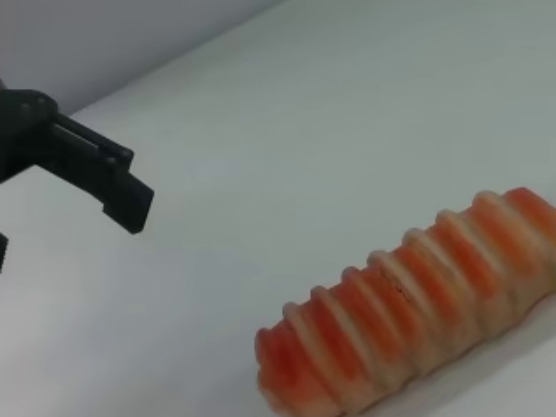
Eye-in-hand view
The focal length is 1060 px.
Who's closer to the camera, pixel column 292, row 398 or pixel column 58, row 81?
Pixel column 292, row 398 is nearer.
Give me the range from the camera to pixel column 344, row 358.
423 mm from the camera.
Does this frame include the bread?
Yes
